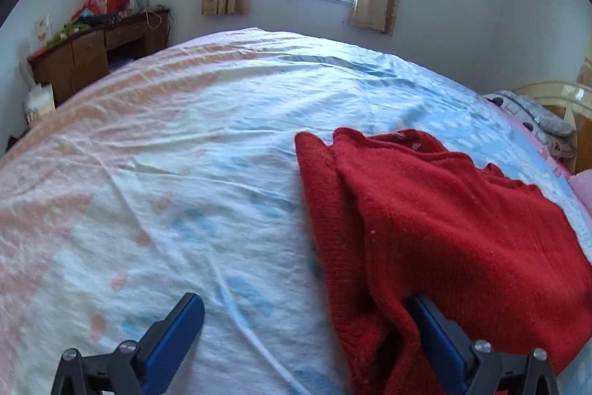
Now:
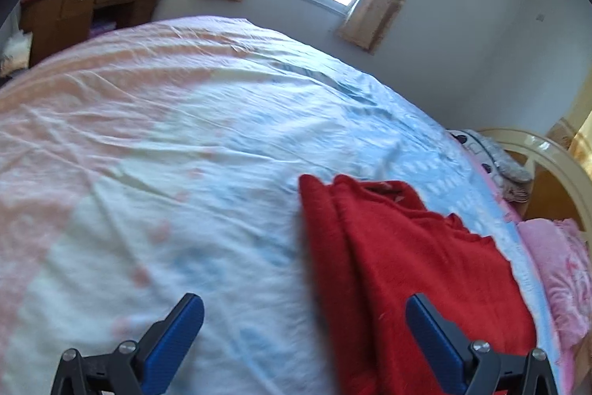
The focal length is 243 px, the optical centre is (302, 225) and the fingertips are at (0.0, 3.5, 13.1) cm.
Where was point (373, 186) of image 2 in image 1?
[384, 137]
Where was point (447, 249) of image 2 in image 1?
[477, 188]
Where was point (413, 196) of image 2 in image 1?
[432, 142]
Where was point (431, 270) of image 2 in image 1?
[456, 209]
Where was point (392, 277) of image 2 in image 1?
[402, 215]
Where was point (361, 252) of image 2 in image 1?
[362, 194]
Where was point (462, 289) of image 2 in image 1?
[503, 233]
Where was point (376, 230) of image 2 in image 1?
[380, 171]
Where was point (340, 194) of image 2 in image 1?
[337, 143]
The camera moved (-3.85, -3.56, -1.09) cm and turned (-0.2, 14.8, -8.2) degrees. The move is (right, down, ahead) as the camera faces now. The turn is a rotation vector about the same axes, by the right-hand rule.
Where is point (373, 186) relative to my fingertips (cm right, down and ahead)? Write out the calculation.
In image 1: (384, 137)
Lens distortion: too large to triangulate
Depth by eye: about 23.9 cm
Right of the camera: about 7.2 cm
Down from the camera: about -4.0 cm
Offset = (right, down, depth) - fingertips = (7.2, -4.0, 23.9) - (0.0, 3.5, 13.1) = (7.2, -7.5, 10.8) cm
Is that point where the fingertips would close? no
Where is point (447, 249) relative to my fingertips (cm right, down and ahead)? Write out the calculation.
In image 1: (477, 188)
Lens distortion: too large to triangulate
Depth by eye: about 22.3 cm
Right of the camera: about 15.3 cm
Down from the camera: about 2.5 cm
Offset = (right, down, depth) - fingertips = (15.3, 2.5, 22.3) - (0.0, 3.5, 13.1) = (15.3, -1.0, 9.2) cm
Is that point where the fingertips would close? no
